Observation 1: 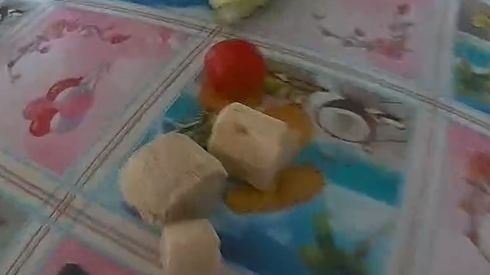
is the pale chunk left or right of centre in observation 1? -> left
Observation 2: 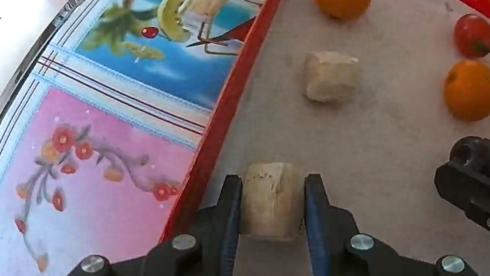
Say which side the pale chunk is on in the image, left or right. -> right
